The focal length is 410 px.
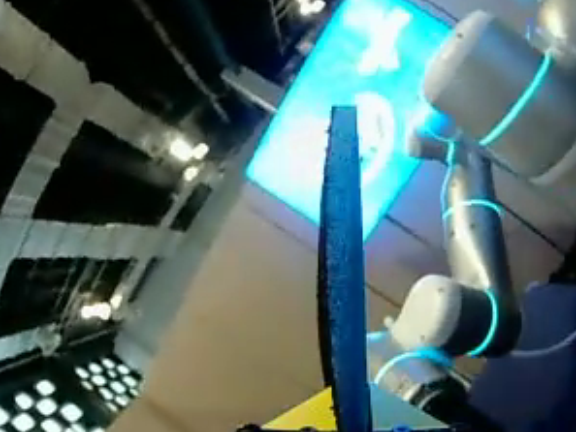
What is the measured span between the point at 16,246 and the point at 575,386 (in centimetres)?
560.1

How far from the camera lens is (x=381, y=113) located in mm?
1647

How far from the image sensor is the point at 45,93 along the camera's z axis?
3764 millimetres

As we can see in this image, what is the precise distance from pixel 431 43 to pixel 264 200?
1.272 metres

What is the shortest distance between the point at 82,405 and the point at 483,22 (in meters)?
7.272

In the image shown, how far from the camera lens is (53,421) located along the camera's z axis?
16.455 ft

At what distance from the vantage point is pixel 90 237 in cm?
567.9

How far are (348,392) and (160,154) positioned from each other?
6426mm

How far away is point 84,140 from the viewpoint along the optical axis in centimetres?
464.3

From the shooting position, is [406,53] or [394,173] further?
[394,173]

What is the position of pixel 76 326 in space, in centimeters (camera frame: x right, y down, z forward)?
(-388.6, 190.7, 652.5)

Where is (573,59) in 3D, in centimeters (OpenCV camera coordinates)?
(27.8, -16.4, 31.7)

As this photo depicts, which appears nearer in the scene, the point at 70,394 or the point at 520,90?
the point at 520,90

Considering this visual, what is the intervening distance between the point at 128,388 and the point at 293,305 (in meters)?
5.710

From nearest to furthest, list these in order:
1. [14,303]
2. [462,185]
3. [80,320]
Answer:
[462,185], [14,303], [80,320]

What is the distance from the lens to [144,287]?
7392 mm

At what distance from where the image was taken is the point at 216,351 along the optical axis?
2523 millimetres

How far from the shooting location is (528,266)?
2072 millimetres

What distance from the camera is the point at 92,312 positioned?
6.742m

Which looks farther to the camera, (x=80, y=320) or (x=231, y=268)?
(x=80, y=320)

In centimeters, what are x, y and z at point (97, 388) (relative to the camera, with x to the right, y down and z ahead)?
(-345.4, 292.5, 621.3)

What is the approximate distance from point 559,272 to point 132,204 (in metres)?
5.855

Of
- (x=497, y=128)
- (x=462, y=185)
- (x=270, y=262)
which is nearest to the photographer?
(x=497, y=128)
